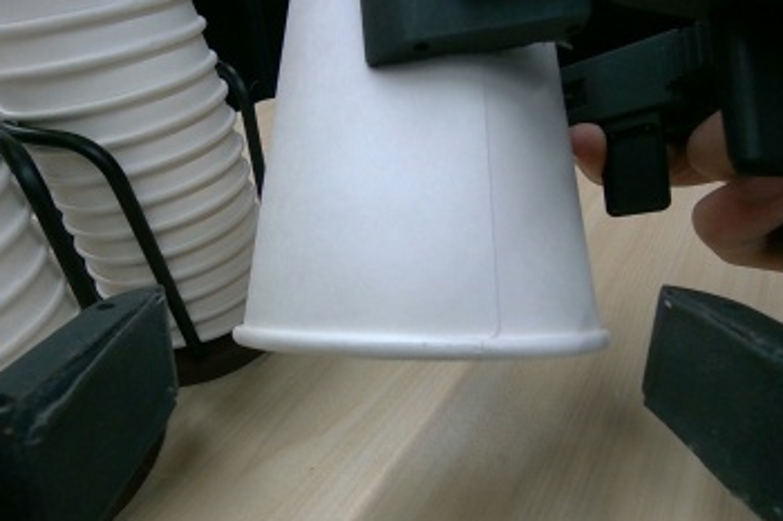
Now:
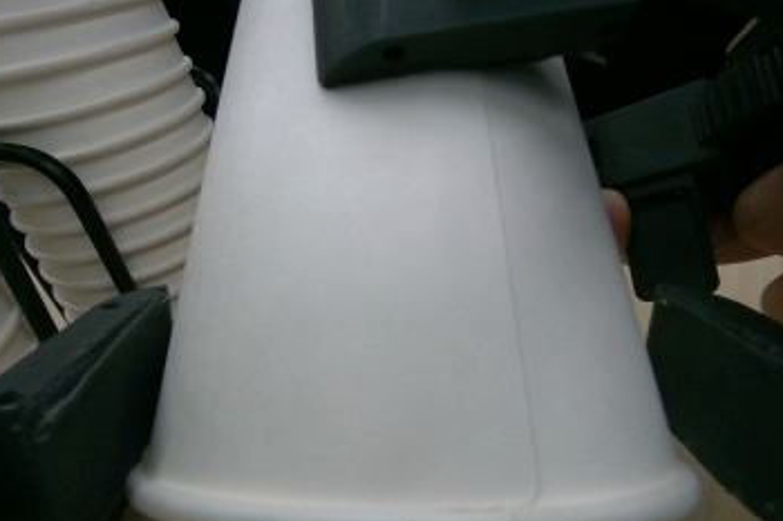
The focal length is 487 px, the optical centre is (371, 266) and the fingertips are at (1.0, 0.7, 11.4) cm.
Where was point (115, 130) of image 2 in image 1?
[150, 119]
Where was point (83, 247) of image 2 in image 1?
[118, 225]
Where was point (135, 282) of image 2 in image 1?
[164, 258]
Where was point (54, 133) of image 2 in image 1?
[96, 121]
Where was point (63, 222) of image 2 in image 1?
[99, 202]
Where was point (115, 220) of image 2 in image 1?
[148, 201]
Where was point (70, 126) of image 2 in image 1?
[110, 115]
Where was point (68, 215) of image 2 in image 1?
[105, 196]
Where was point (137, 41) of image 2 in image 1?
[171, 37]
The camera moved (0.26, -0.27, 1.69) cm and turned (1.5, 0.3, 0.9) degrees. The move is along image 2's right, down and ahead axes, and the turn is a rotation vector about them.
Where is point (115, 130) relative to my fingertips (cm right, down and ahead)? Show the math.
In image 1: (150, 119)
Lens distortion: small
Without the rotation = (150, 119) rotated by (-1.5, -0.3, -0.9) degrees = (146, 136)
Disparity in x = 146 − 115 = 31 px
Pixels from centre = 146 − 371 = -225 px
Depth = (focal length × move right − pixels from centre × move ahead) ÷ disparity = (487 × 0.26 − (-225) × 1.69) ÷ 31 = (126.62 − (-380.25)) ÷ 31 = 506.87 ÷ 31 = 16.4 cm
Right of the camera = (x − centre x) × depth ÷ focal length = (115 − 371) × 16.4 ÷ 487 = -8.6 cm
Down from the camera = (y − centre y) × depth ÷ focal length = (130 − 266) × 16.4 ÷ 487 = -4.6 cm
From the fingertips = (right, down, depth) − fingertips = (-8.6, -4.6, 16.4) − (1.0, 0.7, 11.4) = (-9.6, -5.3, 5.0) cm
Would closing now pinch that exact spot? no
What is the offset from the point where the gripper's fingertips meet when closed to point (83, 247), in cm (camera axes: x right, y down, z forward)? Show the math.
In image 1: (118, 225)
Lens distortion: small
Without the rotation = (118, 225) rotated by (-1.5, -0.3, -0.9) degrees = (115, 242)
Disparity in x = 115 − 83 = 32 px
Pixels from centre = 115 − 371 = -256 px
Depth = (focal length × move right − pixels from centre × move ahead) ÷ disparity = (487 × 0.26 − (-256) × 1.69) ÷ 32 = (126.62 − (-432.64)) ÷ 32 = 559.26 ÷ 32 = 17.5 cm
Right of the camera = (x − centre x) × depth ÷ focal length = (83 − 371) × 17.5 ÷ 487 = -10.3 cm
Down from the camera = (y − centre y) × depth ÷ focal length = (247 − 266) × 17.5 ÷ 487 = -0.7 cm
From the fingertips = (right, down, depth) − fingertips = (-10.3, -0.7, 17.5) − (1.0, 0.7, 11.4) = (-11.3, -1.4, 6.1) cm
Would closing now pinch that exact spot? no
